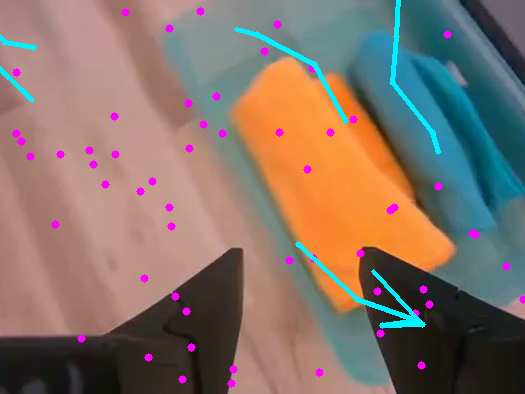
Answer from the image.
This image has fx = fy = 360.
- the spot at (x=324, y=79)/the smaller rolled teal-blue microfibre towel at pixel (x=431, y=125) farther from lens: the spot at (x=324, y=79)
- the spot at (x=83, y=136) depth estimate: 29.2 cm
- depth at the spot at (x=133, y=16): 31.5 cm
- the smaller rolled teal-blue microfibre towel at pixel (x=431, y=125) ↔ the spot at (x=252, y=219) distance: 14.5 cm
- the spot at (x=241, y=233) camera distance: 27.2 cm
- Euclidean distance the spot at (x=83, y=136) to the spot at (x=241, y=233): 15.4 cm
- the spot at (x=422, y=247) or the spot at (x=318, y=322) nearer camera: the spot at (x=422, y=247)
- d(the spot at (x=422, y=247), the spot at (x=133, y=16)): 30.3 cm
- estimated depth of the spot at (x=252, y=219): 27.4 cm
